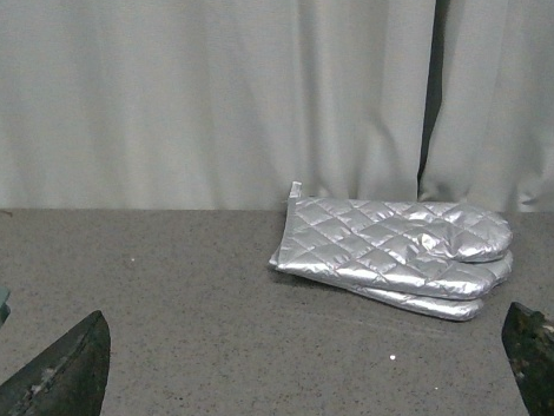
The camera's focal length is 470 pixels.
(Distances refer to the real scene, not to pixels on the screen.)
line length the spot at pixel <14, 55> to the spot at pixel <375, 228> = 46.1 centimetres
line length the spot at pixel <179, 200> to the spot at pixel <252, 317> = 23.6 centimetres
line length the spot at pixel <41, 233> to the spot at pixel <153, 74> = 24.2 centimetres
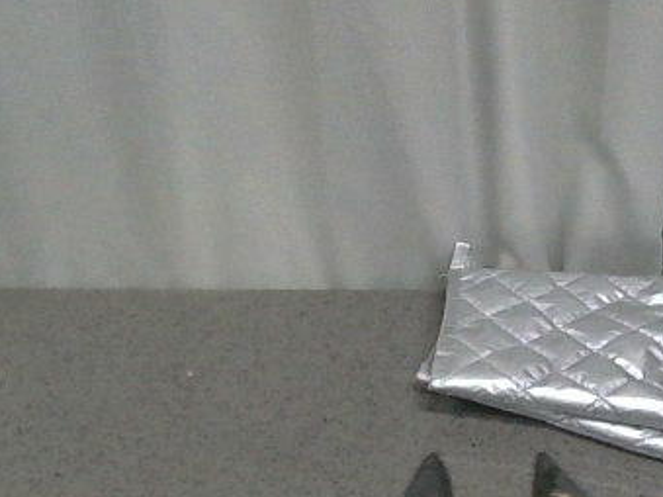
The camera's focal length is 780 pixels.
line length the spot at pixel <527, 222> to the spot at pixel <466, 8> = 16.6 centimetres
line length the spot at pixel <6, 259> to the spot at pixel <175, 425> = 24.9 centimetres
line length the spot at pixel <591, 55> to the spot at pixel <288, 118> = 22.0 centimetres
